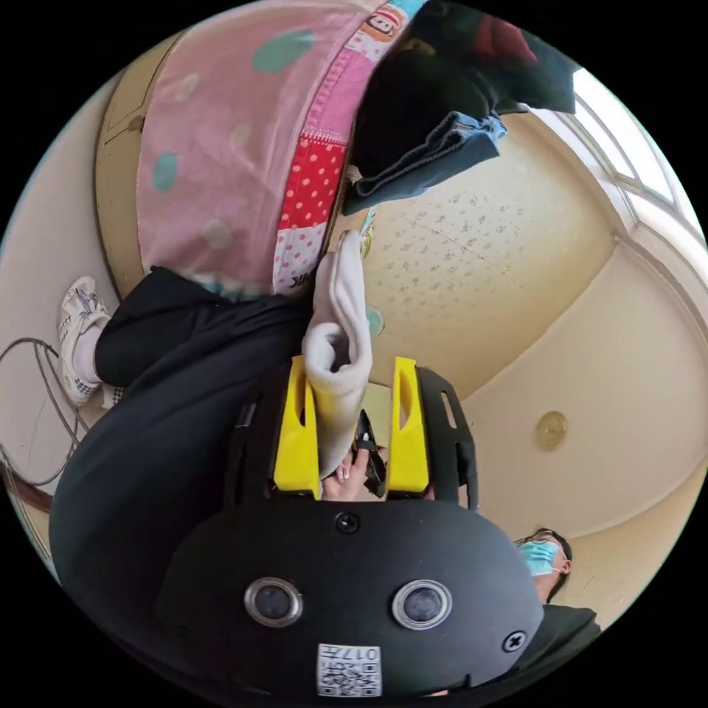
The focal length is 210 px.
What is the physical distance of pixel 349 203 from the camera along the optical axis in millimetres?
355
